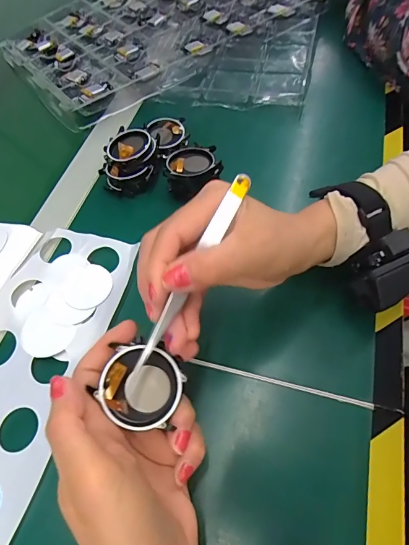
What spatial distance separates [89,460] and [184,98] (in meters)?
0.40

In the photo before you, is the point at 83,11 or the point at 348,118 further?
the point at 83,11

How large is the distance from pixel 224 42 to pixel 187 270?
399 millimetres

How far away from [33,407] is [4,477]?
4.4cm

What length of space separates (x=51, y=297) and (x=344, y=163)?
0.994ft

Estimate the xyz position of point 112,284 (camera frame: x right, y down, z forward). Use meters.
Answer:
(-0.077, 0.010, 0.311)

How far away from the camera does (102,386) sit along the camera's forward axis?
0.20m

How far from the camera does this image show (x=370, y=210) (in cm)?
26.0

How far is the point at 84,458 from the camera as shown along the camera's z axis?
0.17m

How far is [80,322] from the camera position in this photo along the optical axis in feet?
0.96

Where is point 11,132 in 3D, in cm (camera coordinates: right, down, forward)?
(-38.5, -27.9, 72.6)

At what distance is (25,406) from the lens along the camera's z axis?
0.27 metres

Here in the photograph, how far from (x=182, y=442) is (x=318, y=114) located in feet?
1.22

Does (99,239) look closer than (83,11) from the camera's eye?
Yes

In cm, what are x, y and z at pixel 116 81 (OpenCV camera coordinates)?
(-10.7, -23.2, 44.2)

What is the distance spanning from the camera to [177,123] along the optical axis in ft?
1.32

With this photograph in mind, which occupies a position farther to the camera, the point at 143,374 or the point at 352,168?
the point at 352,168

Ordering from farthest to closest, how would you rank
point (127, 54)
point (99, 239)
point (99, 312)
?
1. point (127, 54)
2. point (99, 239)
3. point (99, 312)

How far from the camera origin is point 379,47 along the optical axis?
1.389ft

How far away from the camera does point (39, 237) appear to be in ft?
1.14

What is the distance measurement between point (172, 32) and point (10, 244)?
38.2cm

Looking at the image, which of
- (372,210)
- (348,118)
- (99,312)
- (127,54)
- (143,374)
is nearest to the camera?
(143,374)

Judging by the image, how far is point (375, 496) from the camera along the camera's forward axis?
0.23 meters
